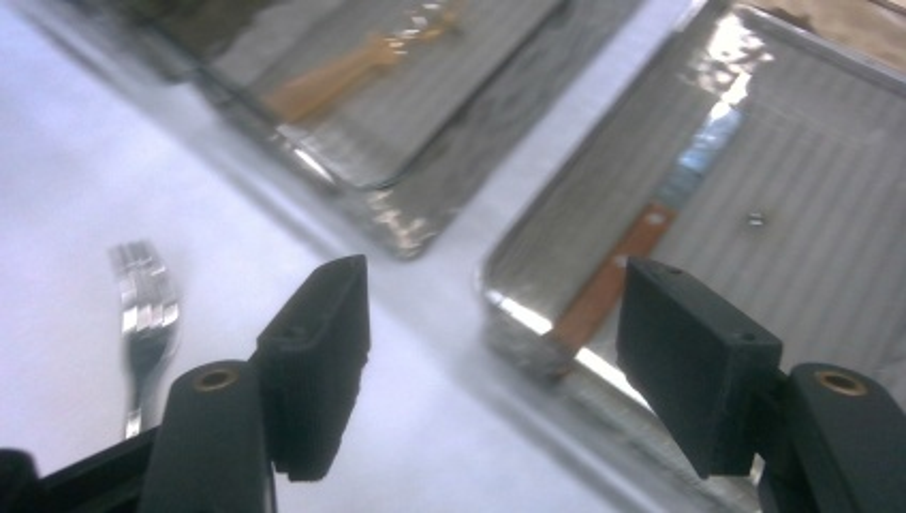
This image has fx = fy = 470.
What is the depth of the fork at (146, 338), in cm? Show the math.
Physical size ≈ 2.5 cm
Endpoints: (123, 340), (174, 336)
Size in pixels = √((174 − 123)² + (340 − 336)²) = 51 px
Depth = focal length × physical size / size in pixels = 470 × 2.5 / 51 = 23.0 cm
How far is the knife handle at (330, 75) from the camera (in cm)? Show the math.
Physical size ≈ 1.9 cm
Endpoints: (324, 64), (340, 94)
Size in pixels = √((340 − 324)² + (94 − 64)²) = 34 px
Depth = focal length × physical size / size in pixels = 470 × 1.9 / 34 = 26.3 cm
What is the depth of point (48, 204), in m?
0.248
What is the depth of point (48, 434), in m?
0.206
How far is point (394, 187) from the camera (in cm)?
15.9
